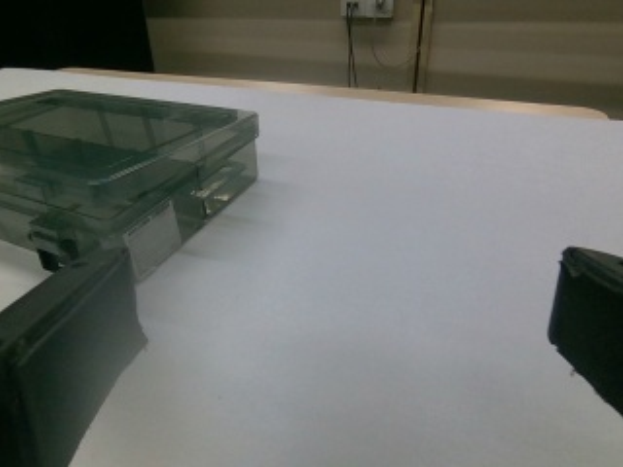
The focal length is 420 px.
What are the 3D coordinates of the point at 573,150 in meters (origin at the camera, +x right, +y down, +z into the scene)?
(0.198, -0.063, 0.322)

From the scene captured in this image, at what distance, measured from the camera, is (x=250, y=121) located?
0.893 feet

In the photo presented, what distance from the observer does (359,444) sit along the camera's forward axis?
14.4cm

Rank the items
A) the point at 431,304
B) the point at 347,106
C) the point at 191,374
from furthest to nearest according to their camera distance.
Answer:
1. the point at 347,106
2. the point at 431,304
3. the point at 191,374

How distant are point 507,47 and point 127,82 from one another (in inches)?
51.16

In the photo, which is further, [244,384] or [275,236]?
[275,236]

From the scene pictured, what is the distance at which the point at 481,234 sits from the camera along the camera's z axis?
0.785 feet

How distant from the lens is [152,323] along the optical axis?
192 mm

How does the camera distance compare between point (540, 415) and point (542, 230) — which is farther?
point (542, 230)

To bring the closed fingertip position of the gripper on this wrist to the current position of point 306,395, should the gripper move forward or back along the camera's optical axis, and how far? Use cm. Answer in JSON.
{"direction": "forward", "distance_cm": 4.7}

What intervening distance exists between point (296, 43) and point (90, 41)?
0.700 metres

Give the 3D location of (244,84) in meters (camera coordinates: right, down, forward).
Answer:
(-0.093, -0.207, 0.584)

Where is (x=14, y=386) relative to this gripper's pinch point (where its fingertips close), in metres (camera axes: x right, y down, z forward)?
(-0.046, 0.014, -0.058)

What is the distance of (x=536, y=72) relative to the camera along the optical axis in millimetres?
1408

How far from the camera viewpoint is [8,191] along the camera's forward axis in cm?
21.0

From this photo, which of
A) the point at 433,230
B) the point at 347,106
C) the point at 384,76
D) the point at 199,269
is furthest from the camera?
the point at 384,76

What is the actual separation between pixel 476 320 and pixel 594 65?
5.038ft

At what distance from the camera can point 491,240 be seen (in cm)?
23.4

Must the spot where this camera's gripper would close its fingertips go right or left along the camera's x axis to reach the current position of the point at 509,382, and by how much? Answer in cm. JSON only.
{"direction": "right", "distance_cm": 6.8}

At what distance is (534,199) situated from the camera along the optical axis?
268mm

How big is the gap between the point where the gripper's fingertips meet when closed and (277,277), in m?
0.108

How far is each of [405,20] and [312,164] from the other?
131.4 centimetres

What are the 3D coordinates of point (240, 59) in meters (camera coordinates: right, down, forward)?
(-0.276, -0.676, 1.630)

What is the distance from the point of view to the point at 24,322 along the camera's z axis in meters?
0.061

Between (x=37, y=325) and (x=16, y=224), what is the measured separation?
0.207 metres

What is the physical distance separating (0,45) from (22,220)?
1.009 m

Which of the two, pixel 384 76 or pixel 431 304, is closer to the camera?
pixel 431 304
